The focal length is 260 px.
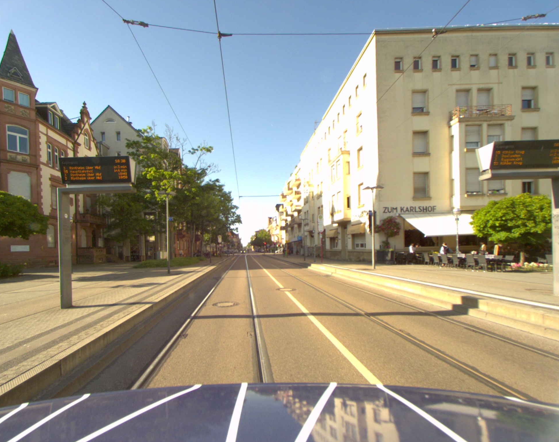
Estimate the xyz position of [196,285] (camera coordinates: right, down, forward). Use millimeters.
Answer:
(-3628, 2739, 10662)

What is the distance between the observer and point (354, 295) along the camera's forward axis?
9.08 metres

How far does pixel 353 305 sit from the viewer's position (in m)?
7.59

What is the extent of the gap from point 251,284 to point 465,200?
19.2 meters

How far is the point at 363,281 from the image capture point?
11468 millimetres

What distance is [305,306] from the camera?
730 centimetres

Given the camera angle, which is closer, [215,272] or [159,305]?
[159,305]

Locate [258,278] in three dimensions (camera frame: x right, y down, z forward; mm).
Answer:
(-1221, 3217, 14240)

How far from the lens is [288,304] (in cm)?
750

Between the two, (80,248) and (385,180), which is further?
(80,248)

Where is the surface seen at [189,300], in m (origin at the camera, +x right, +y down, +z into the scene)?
(-3.02, 2.63, 8.18)

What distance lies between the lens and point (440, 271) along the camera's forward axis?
15714 millimetres

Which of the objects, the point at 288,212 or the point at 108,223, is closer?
the point at 108,223

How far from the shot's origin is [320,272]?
16.9 m

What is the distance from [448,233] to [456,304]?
49.5ft

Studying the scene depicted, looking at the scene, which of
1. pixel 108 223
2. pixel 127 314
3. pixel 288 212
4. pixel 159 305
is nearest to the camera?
pixel 127 314

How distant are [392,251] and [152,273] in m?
16.9

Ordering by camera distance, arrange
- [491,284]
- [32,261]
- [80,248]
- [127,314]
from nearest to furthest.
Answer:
[127,314] → [491,284] → [32,261] → [80,248]

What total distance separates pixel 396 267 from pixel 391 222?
4505 mm

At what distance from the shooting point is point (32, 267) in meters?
19.9

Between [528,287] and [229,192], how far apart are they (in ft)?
179

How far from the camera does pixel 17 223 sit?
12627 millimetres

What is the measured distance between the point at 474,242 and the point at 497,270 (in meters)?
16.3
